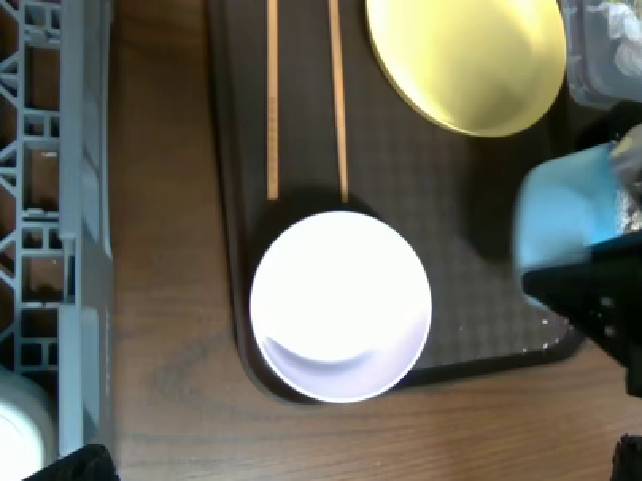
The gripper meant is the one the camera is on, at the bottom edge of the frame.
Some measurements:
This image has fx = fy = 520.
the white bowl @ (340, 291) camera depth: 36.4 centimeters
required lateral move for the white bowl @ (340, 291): left
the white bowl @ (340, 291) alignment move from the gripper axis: left: 1.0 centimeters / down: 9.1 centimeters
